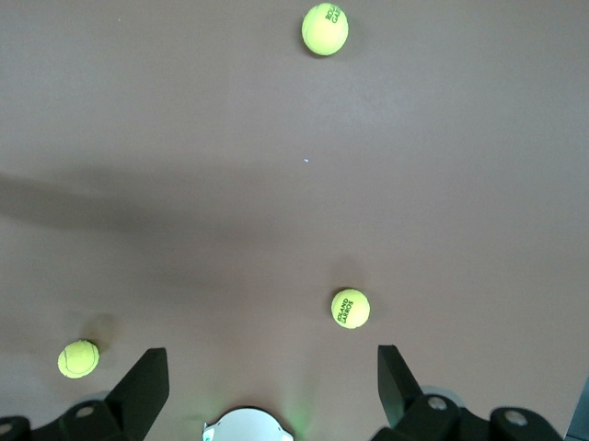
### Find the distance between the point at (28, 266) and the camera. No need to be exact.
About 65 centimeters

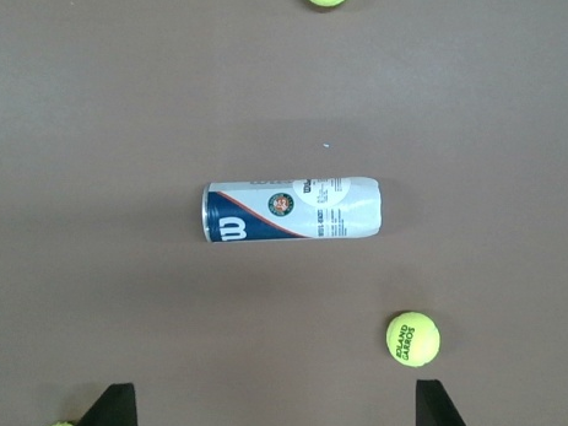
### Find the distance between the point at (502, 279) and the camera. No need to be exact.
About 62 centimeters

